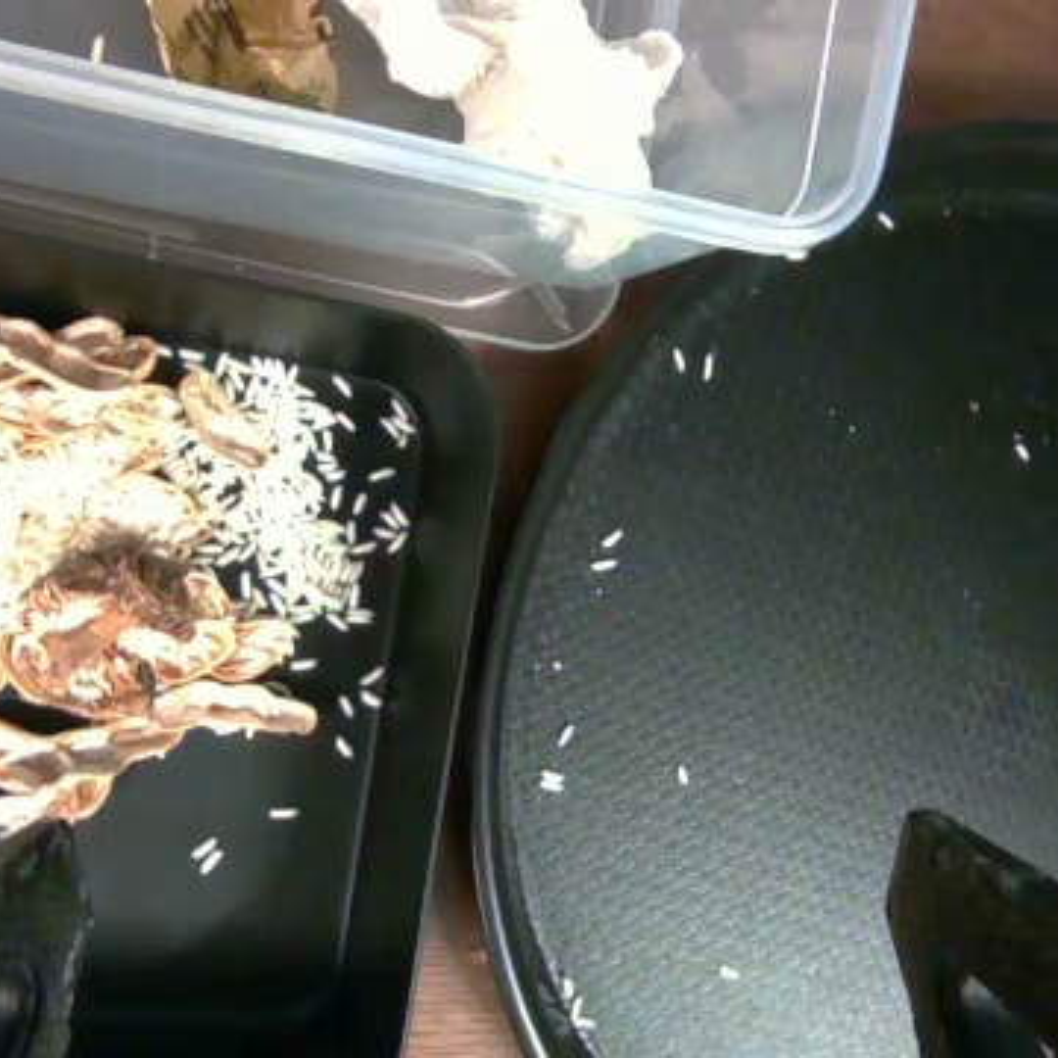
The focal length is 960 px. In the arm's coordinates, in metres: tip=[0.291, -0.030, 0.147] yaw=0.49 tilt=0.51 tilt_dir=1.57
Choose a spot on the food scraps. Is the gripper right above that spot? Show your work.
Food scraps: pixel (24, 615)
Going straight down, the gripper lands at: (334, 655)
Gap right in the picture ≈ -0.071 m
Gap up in the picture ≈ 0.013 m
Picture right, in the arm's axes = (cos(yaw), sin(yaw)) = (cos(0.49), sin(0.49)) = (0.882, 0.471)
Picture up, in the arm's axes = (-sin(yaw), cos(yaw)) = (-0.471, 0.882)
Move = gap right * picture right + gap up * picture up = -0.071 * (0.882, 0.471) + 0.013 * (-0.471, 0.882) = (-0.069, -0.022) m
New position = tip + move = (0.291, -0.030) + (-0.069, -0.022) = (0.222, -0.052) m
Distance to move = sqrt((-0.069)^2 + (-0.022)^2) = 0.072 m
Lined up (within 0.02 m)? 0.072 >= 0.02, so no
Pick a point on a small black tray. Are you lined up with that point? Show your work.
Small black tray: pixel (407, 794)
Going straight down, the gripper lands at: (334, 655)
Gap right in the picture ≈ 0.018 m
Gap up in the picture ≈ -0.036 m
Picture right, in the arm's axes = (cos(yaw), sin(yaw)) = (cos(0.49), sin(0.49)) = (0.882, 0.471)
Picture up, in the arm's axes = (-sin(yaw), cos(yaw)) = (-0.471, 0.882)
Move = gap right * picture right + gap up * picture up = 0.018 * (0.882, 0.471) + (-0.036) * (-0.471, 0.882) = (0.033, -0.023) m
New position = tip + move = (0.291, -0.030) + (0.033, -0.023) = (0.324, -0.053) m
Distance to move = sqrt(0.033^2 + (-0.023)^2) = 0.040 m
Lined up (within 0.02 m)? 0.040 >= 0.02, so no
